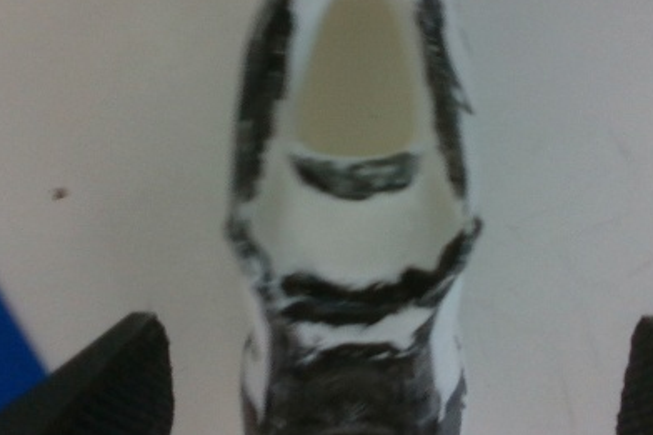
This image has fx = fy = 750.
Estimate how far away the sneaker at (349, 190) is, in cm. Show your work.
Actual span: about 4.7 cm
Endpoints: (230, 190), (467, 190)
Span in pixels = 467 - 230 = 237 px
Depth = focal length * actual span / span in pixels = 750 * 4.7 / 237 = 14.9 cm
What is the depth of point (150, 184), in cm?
19.8
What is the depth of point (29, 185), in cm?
20.1
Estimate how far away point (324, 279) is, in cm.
14.4
